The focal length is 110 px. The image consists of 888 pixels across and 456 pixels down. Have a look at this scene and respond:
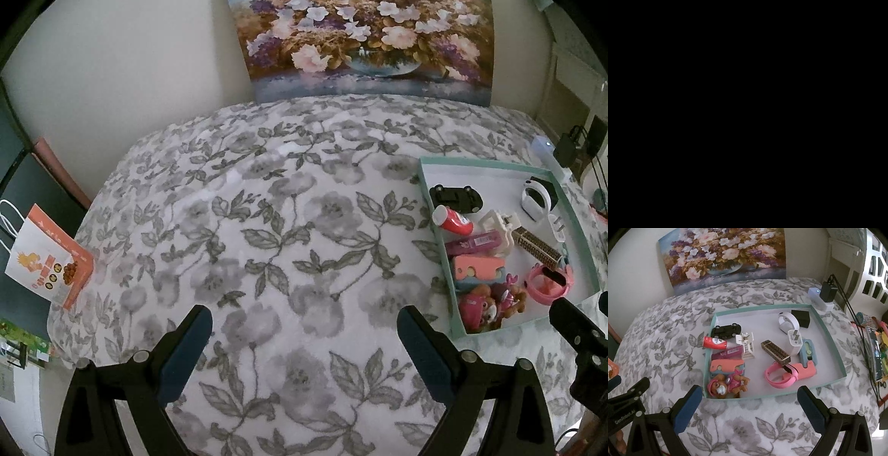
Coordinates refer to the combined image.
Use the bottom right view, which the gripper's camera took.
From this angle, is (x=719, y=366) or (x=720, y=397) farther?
(x=719, y=366)

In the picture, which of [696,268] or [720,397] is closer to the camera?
[720,397]

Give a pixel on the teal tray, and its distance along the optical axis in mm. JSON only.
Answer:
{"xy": [831, 341], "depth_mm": 229}

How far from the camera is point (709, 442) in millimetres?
150

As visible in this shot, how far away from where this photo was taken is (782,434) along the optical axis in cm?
15.1

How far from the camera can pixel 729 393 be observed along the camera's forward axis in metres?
0.196

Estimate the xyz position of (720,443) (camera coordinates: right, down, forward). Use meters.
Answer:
(-0.053, 0.190, 0.148)

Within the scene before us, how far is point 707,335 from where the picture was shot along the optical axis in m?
0.312

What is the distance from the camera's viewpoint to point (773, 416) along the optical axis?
174mm

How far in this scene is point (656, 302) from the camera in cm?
56.9

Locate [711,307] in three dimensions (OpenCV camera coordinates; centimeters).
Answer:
(-13.2, -12.6, 38.6)

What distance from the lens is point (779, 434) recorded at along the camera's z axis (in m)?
0.150

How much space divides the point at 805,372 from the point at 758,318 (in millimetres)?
194

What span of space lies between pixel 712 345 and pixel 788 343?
0.160 metres

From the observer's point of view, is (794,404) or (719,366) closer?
(794,404)

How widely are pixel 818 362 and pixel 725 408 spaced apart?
0.224m

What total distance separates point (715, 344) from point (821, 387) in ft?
0.801

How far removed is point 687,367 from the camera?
10.14 inches

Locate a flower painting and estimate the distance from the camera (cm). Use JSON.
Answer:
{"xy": [724, 256], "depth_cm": 40.3}
